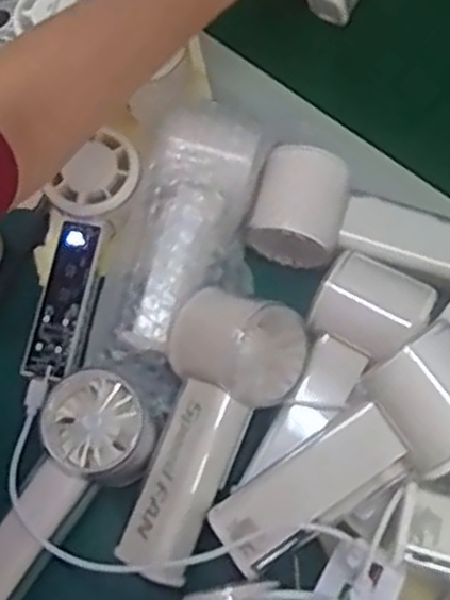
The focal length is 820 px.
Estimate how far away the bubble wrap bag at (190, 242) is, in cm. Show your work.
Opposite edges: (232, 109), (156, 420)
True span ~ 18.5 cm
Apparent span = sqrt((232 - 156)**2 + (420 - 109)**2) = 320 px
Distance = focal length * true span / apparent span = 820 * 18.5 / 320 = 47.4 cm
